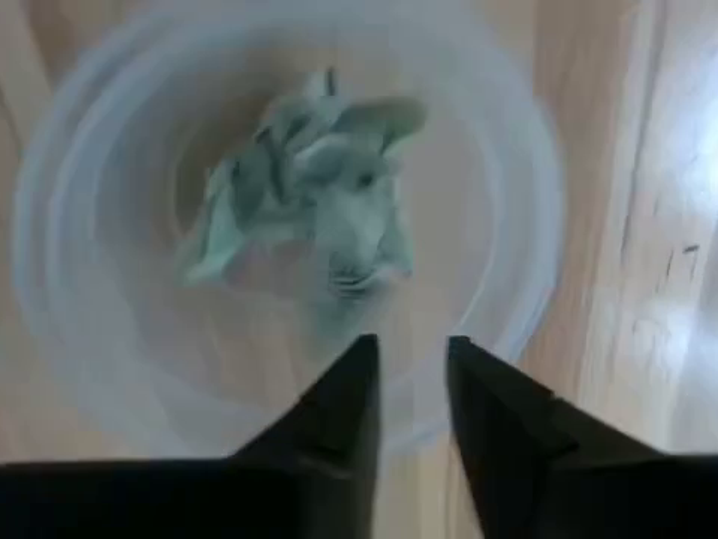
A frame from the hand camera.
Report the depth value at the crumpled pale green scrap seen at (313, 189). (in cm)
approximately 14.3 centimetres

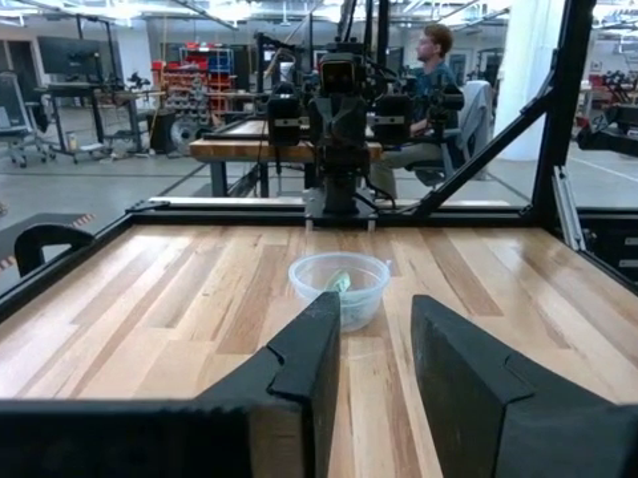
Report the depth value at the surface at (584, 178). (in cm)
approximately 343.2 centimetres

